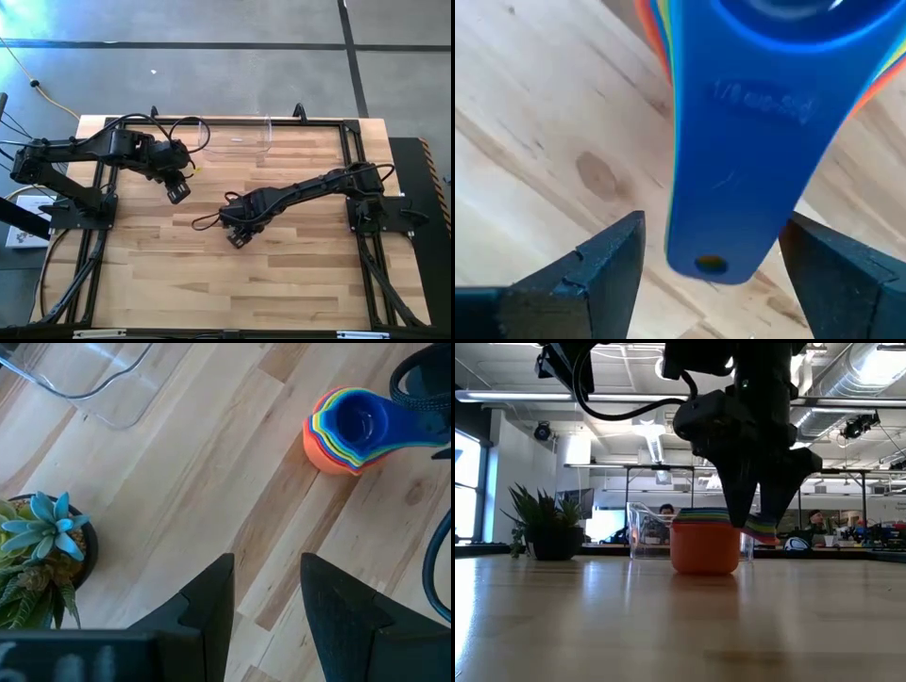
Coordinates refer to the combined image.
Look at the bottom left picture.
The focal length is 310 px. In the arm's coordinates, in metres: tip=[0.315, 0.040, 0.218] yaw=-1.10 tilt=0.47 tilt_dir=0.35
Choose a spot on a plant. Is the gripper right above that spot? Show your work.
Plant: at (21, 546)
Going straight down, the gripper lands at: (241, 557)
Error right in the image ~ -0.183 m
Error up in the image ~ 0.011 m
Image right, in the arm's axes = (cos(yaw), sin(yaw)) = (cos(-1.10), sin(-1.10)) = (0.454, -0.891)
Image up, in the arm's axes = (-sin(yaw), cos(yaw)) = (0.891, 0.454)
Move = error right * image right + error up * image up = -0.183 * (0.454, -0.891) + 0.011 * (0.891, 0.454) = (-0.073, 0.168) m
Goal = tip + move = (0.315, 0.040) + (-0.073, 0.168) = (0.242, 0.208) m
Length of the move = sqrt((-0.073)**2 + 0.168**2) = 0.183 m
Lined up (within 0.02 m)? 0.183 >= 0.02, so no
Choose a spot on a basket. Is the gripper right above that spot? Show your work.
Basket: at (82, 370)
Going straight down, the gripper lands at: (241, 557)
Error right in the image ~ -0.180 m
Error up in the image ~ 0.211 m
Image right, in the arm's axes = (cos(yaw), sin(yaw)) = (cos(-1.10), sin(-1.10)) = (0.454, -0.891)
Image up, in the arm's axes = (-sin(yaw), cos(yaw)) = (0.891, 0.454)
Move = error right * image right + error up * image up = -0.180 * (0.454, -0.891) + 0.211 * (0.891, 0.454) = (0.106, 0.256) m
Goal = tip + move = (0.315, 0.040) + (0.106, 0.256) = (0.421, 0.296) m
Length of the move = sqrt(0.106**2 + 0.256**2) = 0.277 m
Lined up (within 0.02 m)? 0.277 >= 0.02, so no
